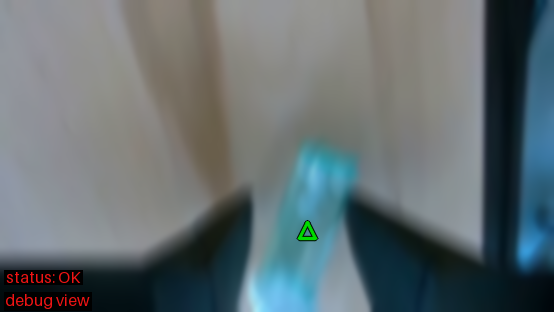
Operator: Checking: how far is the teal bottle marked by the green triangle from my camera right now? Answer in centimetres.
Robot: 9.9 cm
